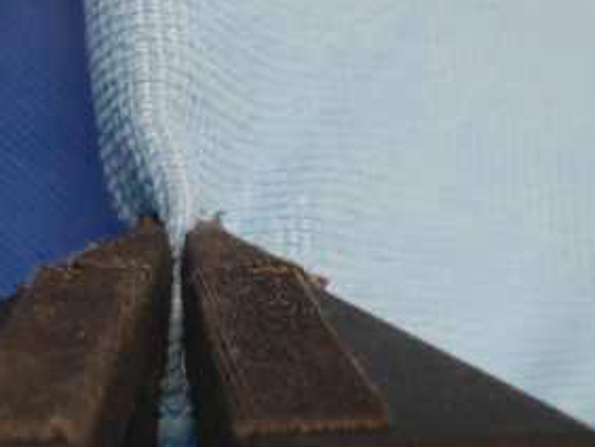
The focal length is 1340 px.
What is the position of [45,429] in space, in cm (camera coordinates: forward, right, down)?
(9.4, -1.8, 1.5)

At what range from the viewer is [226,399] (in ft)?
0.35

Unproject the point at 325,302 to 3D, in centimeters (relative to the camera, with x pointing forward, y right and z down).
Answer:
(12.7, 0.3, 0.7)

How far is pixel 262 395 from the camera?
10.3 cm

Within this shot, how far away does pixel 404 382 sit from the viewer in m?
0.10

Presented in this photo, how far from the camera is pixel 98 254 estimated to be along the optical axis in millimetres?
144

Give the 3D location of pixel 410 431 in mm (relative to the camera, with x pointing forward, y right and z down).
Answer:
(95, 8, 15)

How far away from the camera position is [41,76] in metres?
0.20

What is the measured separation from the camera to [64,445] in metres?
0.09

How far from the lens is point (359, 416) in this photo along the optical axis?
0.320 feet

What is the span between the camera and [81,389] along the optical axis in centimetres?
10.2

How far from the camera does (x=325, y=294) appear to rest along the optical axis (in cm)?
13.0
